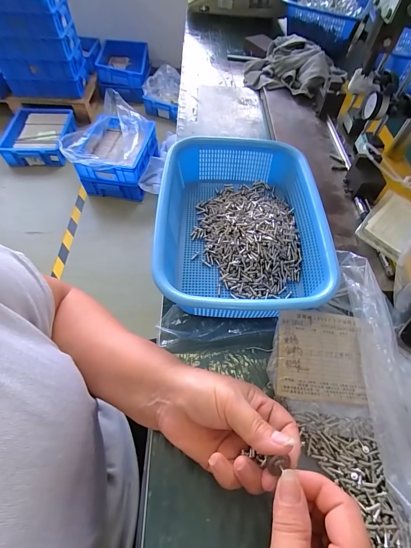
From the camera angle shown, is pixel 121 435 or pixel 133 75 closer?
pixel 121 435

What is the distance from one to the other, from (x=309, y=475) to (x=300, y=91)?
68.5 cm

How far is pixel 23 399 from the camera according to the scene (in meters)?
0.21

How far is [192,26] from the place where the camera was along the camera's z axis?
88.8cm

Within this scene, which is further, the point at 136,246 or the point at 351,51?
the point at 136,246

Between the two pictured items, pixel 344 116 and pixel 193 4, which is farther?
pixel 193 4

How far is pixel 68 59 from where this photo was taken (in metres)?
1.82

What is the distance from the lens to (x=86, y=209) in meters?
1.54

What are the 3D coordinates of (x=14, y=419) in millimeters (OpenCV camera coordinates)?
(-119, 91, 195)

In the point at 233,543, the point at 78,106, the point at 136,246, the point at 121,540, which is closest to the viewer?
the point at 233,543

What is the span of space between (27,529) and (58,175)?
6.136ft

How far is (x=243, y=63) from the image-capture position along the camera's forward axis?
74.9cm

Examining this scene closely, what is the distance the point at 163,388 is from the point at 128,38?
8.316 feet

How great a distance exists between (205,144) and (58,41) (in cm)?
190.2

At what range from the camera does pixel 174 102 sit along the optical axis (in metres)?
1.87

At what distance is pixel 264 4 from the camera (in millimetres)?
775

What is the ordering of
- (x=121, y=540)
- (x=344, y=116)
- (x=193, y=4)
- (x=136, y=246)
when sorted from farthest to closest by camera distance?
(x=136, y=246)
(x=193, y=4)
(x=344, y=116)
(x=121, y=540)

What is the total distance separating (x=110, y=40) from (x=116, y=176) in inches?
57.72

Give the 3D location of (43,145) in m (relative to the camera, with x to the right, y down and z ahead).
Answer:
(-0.889, -0.721, 1.652)

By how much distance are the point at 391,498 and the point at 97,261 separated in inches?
54.55

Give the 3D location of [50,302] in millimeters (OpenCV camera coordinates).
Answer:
(-164, 29, 324)

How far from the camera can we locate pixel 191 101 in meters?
0.64

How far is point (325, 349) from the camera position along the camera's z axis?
0.978 ft
